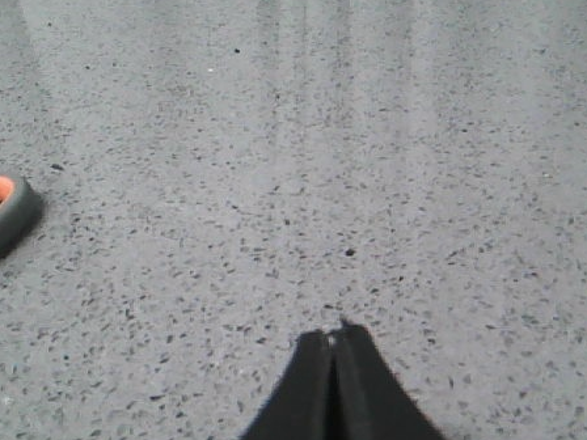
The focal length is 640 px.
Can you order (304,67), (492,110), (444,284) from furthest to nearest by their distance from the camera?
1. (304,67)
2. (492,110)
3. (444,284)

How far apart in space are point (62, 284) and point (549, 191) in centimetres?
16.5

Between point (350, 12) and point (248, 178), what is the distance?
176 millimetres

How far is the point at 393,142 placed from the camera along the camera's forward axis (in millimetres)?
256

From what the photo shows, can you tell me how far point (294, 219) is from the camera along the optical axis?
0.221 m

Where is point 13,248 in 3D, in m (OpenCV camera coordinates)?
(-0.093, 0.009, 0.223)

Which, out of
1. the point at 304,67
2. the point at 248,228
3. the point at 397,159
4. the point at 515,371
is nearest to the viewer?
the point at 515,371

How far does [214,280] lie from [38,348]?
0.051 meters

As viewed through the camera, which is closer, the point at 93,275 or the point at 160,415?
the point at 160,415

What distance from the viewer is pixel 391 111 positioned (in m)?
0.276

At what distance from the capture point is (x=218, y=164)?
0.832 feet

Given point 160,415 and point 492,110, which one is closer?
point 160,415

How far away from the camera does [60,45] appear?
0.364 metres

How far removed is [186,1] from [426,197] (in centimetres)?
25.2

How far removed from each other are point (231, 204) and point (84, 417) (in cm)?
9.0

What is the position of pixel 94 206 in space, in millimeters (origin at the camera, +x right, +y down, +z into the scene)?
(-71, -5, 238)

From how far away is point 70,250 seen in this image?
0.219 meters

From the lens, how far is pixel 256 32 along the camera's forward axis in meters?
0.360

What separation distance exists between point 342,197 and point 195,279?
2.40 inches

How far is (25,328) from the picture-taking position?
7.60 inches

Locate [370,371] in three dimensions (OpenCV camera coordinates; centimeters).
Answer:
(1.1, 2.2, 9.5)

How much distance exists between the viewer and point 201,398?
16.6 cm

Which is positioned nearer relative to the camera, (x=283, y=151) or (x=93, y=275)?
(x=93, y=275)
